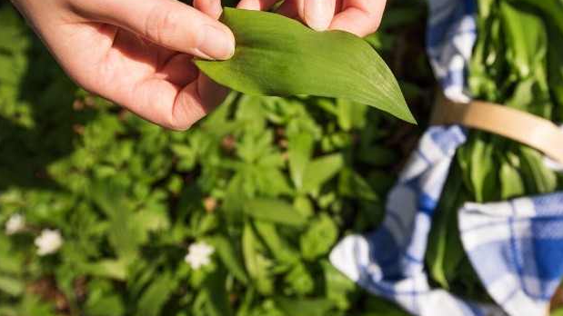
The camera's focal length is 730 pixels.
Pick the nearer of the green leaf near (303, 64) and the blue and white checkered cloth near (510, 225). Use a full sentence.
Weighing the green leaf near (303, 64) against the blue and white checkered cloth near (510, 225) for camera distance, the nearer is the green leaf.
How far into the scene is the point at (196, 313), counting from the camera in cm? Roughly is fine. Use a full sentence.
The point at (196, 313) has a depth from the camera of 61cm.
The point at (78, 48) nearer to the lens than the bunch of leaves wrapped in cloth near (520, 80)? Reply YES or NO.
YES
What's the z-distance of the point at (104, 42) from the camera in cm? Roughly is fine. Use a full sentence.
The point at (104, 42) sits 45cm from the camera.
